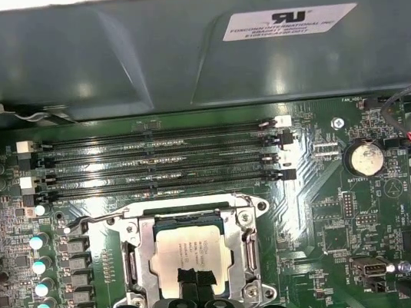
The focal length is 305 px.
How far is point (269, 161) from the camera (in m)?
0.185
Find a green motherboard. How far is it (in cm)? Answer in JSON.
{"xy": [324, 233], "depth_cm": 19.3}
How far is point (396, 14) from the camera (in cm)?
8.1
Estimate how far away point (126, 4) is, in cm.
6.4
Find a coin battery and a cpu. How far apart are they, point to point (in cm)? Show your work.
Coin battery: at (364, 158), depth ≈ 18.6 cm
Cpu: at (186, 244), depth ≈ 18.4 cm
Gap across the image ≈ 12.2 cm
Depth gap = 18.6 - 18.4 = 0.2 cm
Total distance = sqrt(gap across the image^2 + depth gap^2) = sqrt(12.2^2 + 0.2^2) = 12.2 cm
